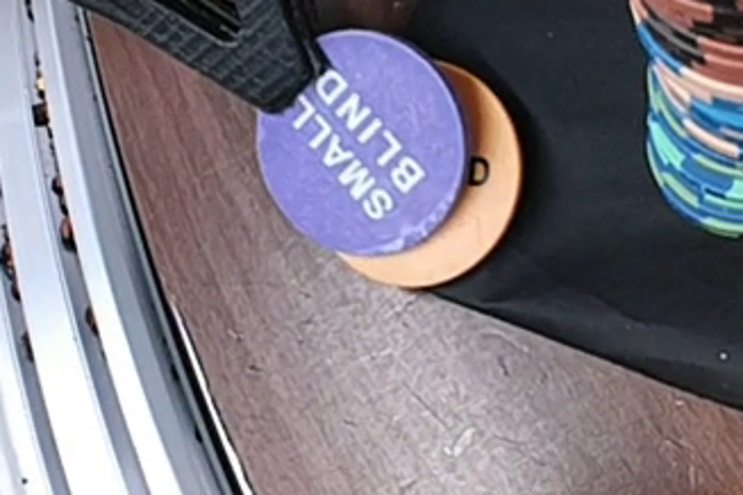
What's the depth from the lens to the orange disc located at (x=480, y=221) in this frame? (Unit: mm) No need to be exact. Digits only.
154
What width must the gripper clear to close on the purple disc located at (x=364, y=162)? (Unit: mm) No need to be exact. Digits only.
39
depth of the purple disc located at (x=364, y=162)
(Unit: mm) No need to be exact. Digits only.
152
